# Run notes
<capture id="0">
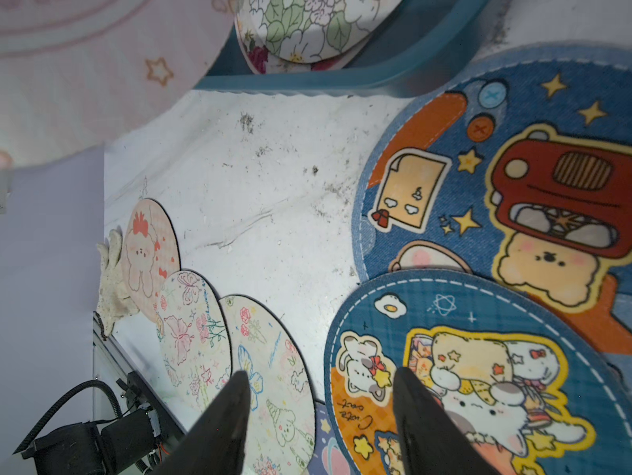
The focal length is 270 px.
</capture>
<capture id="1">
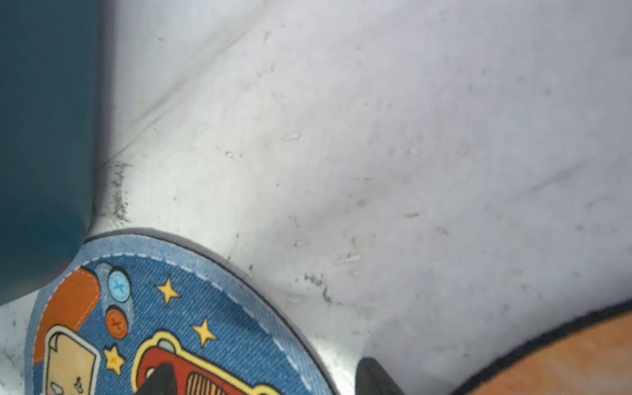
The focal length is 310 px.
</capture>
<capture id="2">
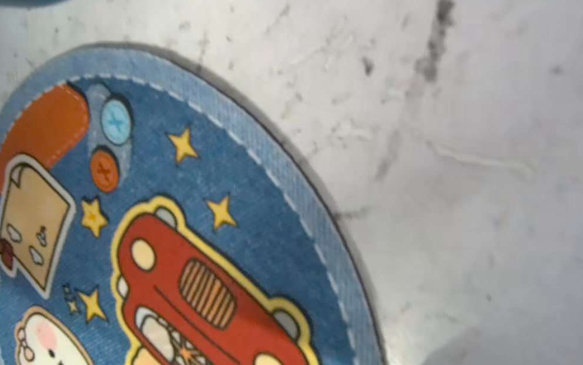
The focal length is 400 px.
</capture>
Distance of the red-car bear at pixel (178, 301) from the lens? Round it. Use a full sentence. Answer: The z-distance from the camera to the red-car bear at pixel (178, 301) is 5 inches.
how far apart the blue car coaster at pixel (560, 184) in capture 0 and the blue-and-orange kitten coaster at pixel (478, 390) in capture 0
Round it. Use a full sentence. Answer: A straight line from the blue car coaster at pixel (560, 184) in capture 0 to the blue-and-orange kitten coaster at pixel (478, 390) in capture 0 would be 5 inches long.
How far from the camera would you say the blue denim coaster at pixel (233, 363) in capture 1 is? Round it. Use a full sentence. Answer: Measured from the camera, the blue denim coaster at pixel (233, 363) in capture 1 is 4 inches away.
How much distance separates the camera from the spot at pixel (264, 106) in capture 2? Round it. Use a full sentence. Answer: From the lens, the spot at pixel (264, 106) in capture 2 is about 4 inches away.
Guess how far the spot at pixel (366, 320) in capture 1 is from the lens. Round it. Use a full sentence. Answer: The depth of the spot at pixel (366, 320) in capture 1 is 4 inches.
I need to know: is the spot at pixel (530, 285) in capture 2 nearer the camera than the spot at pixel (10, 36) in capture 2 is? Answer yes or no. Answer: yes
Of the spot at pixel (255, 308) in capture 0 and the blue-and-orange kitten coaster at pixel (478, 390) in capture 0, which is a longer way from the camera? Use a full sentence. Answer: Between the blue-and-orange kitten coaster at pixel (478, 390) in capture 0 and the spot at pixel (255, 308) in capture 0, the one that lies farther from the camera is the spot at pixel (255, 308) in capture 0.
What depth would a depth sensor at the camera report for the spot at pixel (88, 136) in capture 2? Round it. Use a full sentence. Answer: In camera coordinates, the spot at pixel (88, 136) in capture 2 has a depth of 5 inches.
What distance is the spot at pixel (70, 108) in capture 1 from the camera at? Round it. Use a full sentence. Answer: Measured from the camera, the spot at pixel (70, 108) in capture 1 is 4 inches away.
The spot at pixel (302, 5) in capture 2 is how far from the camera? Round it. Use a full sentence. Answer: The camera is separated from the spot at pixel (302, 5) in capture 2 by 4 inches.
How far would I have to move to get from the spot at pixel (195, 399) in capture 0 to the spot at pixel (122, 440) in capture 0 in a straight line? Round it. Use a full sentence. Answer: The real-world distance between the spot at pixel (195, 399) in capture 0 and the spot at pixel (122, 440) in capture 0 is approximately 5 inches.
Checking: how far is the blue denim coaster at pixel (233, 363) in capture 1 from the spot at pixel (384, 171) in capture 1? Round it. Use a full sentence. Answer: Between the blue denim coaster at pixel (233, 363) in capture 1 and the spot at pixel (384, 171) in capture 1, the distance is 3 inches.
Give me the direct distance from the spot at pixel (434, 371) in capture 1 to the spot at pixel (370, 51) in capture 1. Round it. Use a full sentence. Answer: The spot at pixel (434, 371) in capture 1 and the spot at pixel (370, 51) in capture 1 are 4 inches apart.
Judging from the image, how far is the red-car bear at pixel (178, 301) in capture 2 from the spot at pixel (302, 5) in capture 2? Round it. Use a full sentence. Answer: In the real scene, the red-car bear at pixel (178, 301) in capture 2 and the spot at pixel (302, 5) in capture 2 are separated by 4 inches, point to point.
